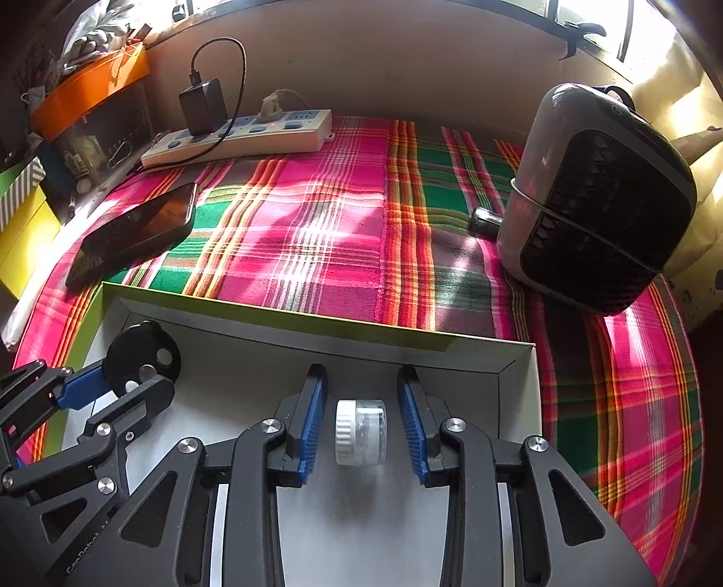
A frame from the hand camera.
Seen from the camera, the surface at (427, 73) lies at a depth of 28 centimeters.
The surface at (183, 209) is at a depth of 19 centimeters.
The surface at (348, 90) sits 32 centimeters from the camera.
